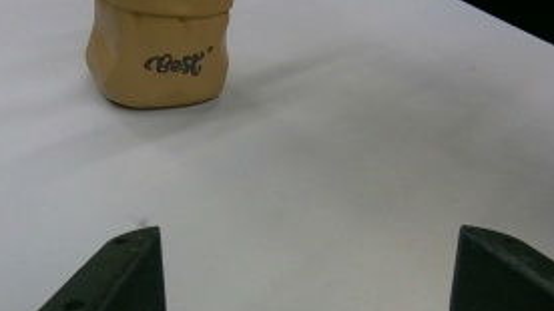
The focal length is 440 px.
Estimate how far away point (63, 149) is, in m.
0.226
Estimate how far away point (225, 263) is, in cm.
19.5
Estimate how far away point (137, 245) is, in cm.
8.9
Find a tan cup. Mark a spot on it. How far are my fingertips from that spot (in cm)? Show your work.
Where the fingertips would meet: pixel (314, 247), depth ≈ 11.2 cm
Tan cup: pixel (157, 47), depth ≈ 23.0 cm
Forward = object depth - fingertip depth = 23.0 - 11.2 = 11.8 cm
Right of the fingertips ≈ -7.2 cm
Down from the fingertips ≈ -9.9 cm
Distance = √(forward² + right² + down²) = √(11.8² + (-7.2)² + (-9.9)²) = 17.0 cm
